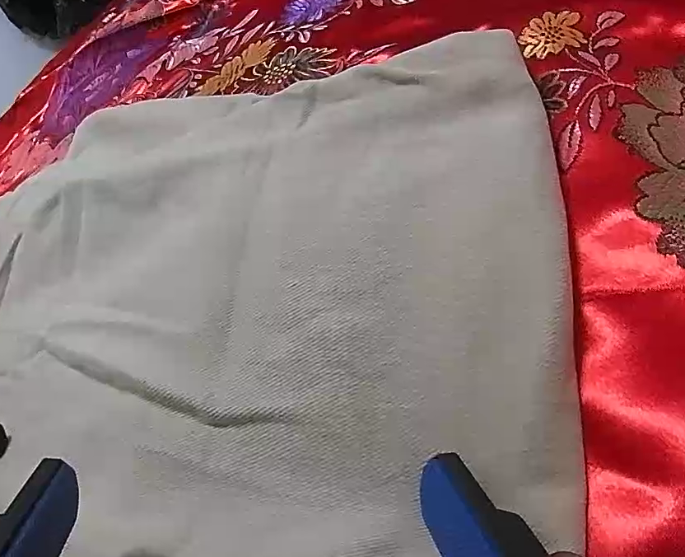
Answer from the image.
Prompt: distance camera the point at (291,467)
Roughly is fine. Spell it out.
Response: One hundred thirty millimetres

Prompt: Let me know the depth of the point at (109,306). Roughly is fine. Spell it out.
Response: One hundred ninety-one millimetres

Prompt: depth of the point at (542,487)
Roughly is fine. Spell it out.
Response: One hundred two millimetres

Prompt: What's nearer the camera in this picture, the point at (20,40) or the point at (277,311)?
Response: The point at (277,311)

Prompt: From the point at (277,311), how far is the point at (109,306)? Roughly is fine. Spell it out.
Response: Eighty-two millimetres

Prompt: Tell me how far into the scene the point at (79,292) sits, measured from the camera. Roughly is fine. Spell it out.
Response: Two hundred seven millimetres

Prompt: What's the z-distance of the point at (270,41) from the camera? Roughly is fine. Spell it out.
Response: Three hundred thirty-two millimetres

